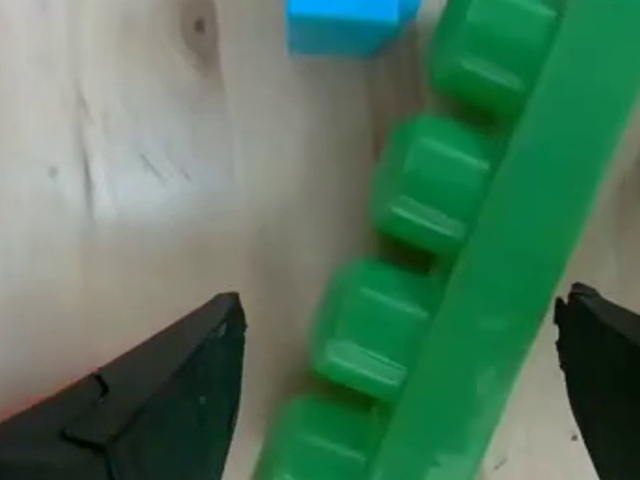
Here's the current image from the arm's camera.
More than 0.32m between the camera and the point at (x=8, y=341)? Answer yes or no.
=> No
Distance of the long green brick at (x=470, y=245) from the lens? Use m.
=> 0.106m
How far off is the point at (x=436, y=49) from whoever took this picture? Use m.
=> 0.114m
